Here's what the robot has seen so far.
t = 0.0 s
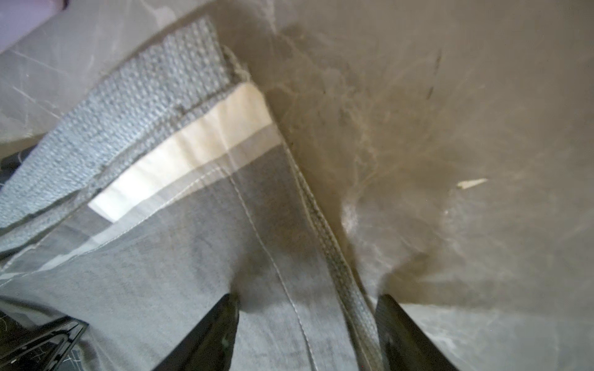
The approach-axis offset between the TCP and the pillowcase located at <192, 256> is 11 millimeters.
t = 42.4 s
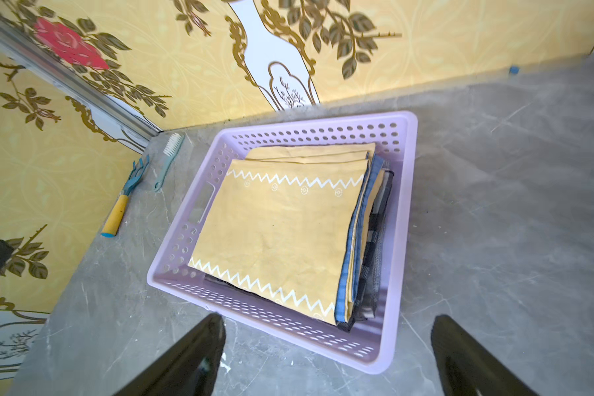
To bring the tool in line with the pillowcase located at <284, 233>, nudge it left.
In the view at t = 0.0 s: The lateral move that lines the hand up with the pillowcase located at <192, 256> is 52 millimeters left.
